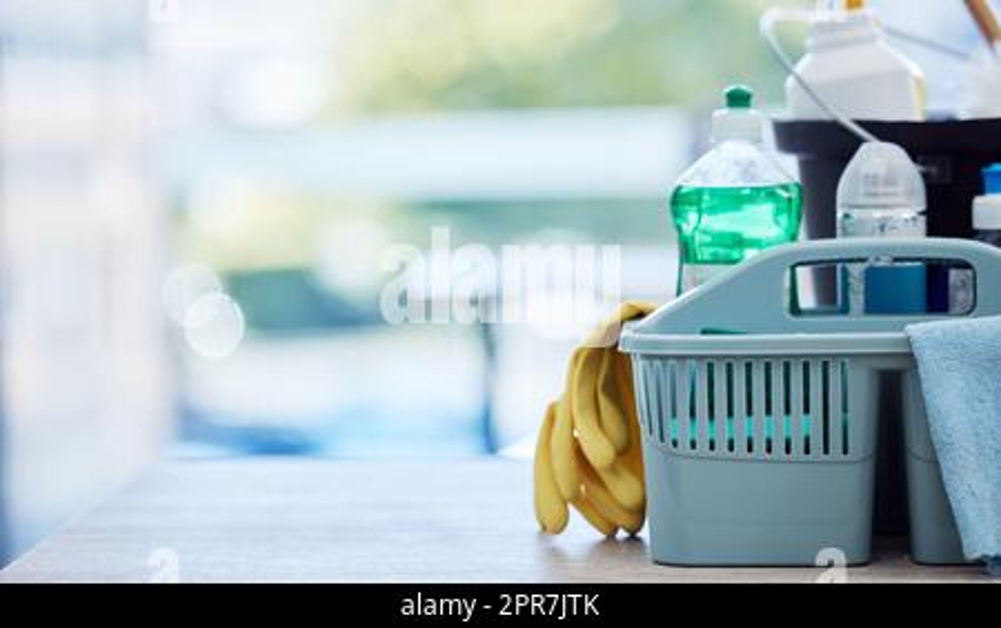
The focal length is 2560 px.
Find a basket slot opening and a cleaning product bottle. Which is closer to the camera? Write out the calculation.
Basket slot opening: pixel (846, 410), depth ≈ 175.1 cm
Cleaning product bottle: pixel (732, 197), depth ≈ 198.6 cm
Depths: 175.1 < 198.6
Answer: basket slot opening
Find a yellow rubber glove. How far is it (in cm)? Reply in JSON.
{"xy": [595, 439], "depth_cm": 187.4}
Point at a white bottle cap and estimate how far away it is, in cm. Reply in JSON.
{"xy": [881, 179], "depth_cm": 186.2}
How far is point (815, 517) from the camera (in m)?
1.77
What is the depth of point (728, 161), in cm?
197.7
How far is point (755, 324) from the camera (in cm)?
178.6
